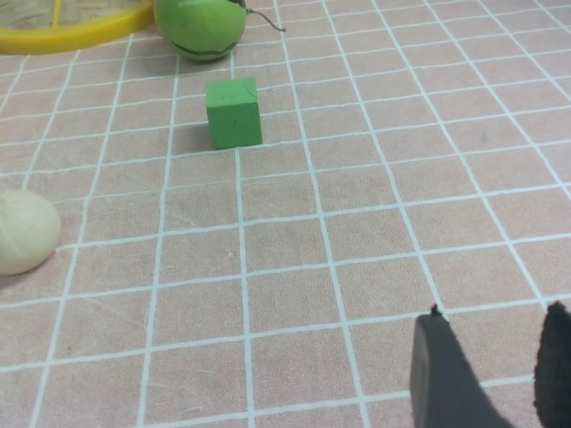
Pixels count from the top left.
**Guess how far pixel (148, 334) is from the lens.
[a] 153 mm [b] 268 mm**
b

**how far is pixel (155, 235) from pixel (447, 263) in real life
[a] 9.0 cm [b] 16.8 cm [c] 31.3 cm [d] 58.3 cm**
b

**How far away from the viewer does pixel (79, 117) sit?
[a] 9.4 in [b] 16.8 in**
b

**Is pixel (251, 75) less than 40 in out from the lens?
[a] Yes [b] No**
a

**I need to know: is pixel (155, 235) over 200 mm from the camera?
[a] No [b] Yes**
b

